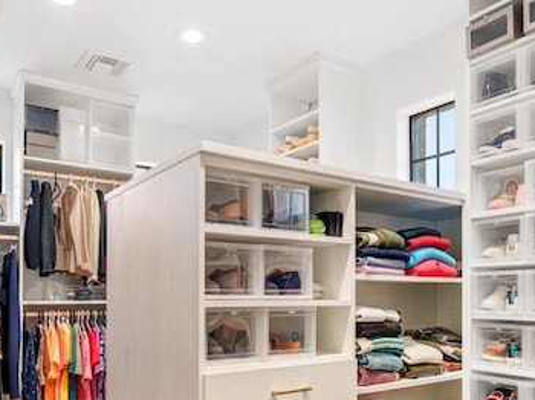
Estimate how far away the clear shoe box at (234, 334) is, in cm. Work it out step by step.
Edges: (205, 332), (257, 332)
Physical size ≈ 17.7 cm
Apparent size = 257 - 205 = 52 px
Focal length ≈ 520 px
Depth = focal length × physical size / apparent size = 520 × 17.7 / 52 = 177.0 cm
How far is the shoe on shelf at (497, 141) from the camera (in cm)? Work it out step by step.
Edges: (477, 149), (516, 137)
Physical size ≈ 17.6 cm
Apparent size = √((516 - 477)² + (149 - 137)²) = 41 px
Depth = focal length × physical size / apparent size = 520 × 17.6 / 41 = 223.2 cm
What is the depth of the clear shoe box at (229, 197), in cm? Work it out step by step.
Edges: (205, 199), (261, 199)
Physical size ≈ 18.7 cm
Apparent size = 261 - 205 = 56 px
Depth = focal length × physical size / apparent size = 520 × 18.7 / 56 = 173.6 cm
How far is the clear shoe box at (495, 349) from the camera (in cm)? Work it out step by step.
Edges: (473, 347), (523, 347)
Physical size ≈ 21.9 cm
Apparent size = 523 - 473 = 50 px
Depth = focal length × physical size / apparent size = 520 × 21.9 / 50 = 227.8 cm
